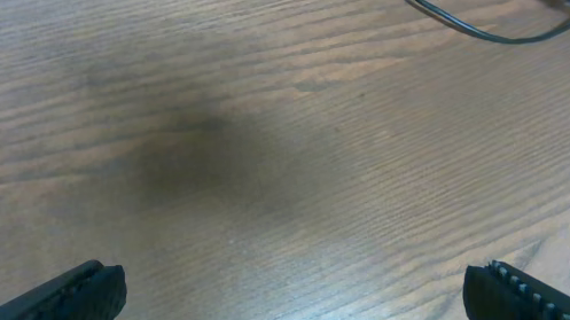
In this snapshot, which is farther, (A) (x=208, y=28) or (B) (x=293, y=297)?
(A) (x=208, y=28)

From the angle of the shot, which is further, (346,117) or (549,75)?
(549,75)

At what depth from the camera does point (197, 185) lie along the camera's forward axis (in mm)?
271

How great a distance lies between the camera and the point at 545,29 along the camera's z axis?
0.35 metres

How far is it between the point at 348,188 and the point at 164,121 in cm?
14.8

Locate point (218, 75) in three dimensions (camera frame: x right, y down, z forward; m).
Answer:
(-0.053, -0.068, 0.300)

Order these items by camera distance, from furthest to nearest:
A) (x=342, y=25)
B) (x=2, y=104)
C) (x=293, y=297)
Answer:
(x=342, y=25) → (x=2, y=104) → (x=293, y=297)

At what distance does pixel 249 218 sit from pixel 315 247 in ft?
0.17

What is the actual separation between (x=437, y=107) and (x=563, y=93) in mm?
127

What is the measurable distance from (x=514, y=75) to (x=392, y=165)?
153 mm

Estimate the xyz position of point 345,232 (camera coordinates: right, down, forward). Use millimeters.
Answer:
(44, 52, 270)

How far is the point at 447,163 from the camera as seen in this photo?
29.5 cm

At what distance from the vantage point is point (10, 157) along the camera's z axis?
265mm

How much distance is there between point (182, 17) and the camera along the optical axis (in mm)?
314

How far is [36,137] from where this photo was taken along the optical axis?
0.27 meters

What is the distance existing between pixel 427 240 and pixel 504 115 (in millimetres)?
135

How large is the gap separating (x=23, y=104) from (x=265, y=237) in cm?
20.3

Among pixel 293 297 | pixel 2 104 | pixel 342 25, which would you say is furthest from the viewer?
pixel 342 25

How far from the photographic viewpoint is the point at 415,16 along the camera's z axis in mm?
338

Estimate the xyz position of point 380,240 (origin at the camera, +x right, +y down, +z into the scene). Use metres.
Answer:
(0.070, 0.058, 0.270)

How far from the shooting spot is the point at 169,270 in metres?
0.25

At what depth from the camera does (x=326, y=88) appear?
30.5 centimetres
